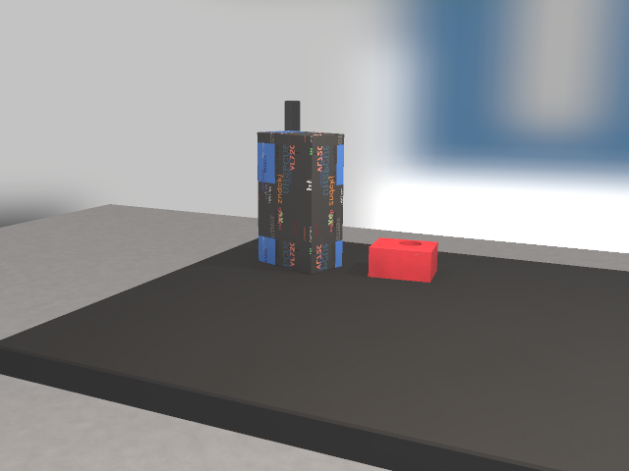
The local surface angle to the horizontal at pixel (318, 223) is 90 degrees.
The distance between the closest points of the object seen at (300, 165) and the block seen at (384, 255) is 47 millimetres.
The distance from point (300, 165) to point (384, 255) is 162 millimetres.
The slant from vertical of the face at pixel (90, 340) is 90 degrees.
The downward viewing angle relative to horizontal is 12 degrees.
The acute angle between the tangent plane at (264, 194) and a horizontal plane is 90 degrees.
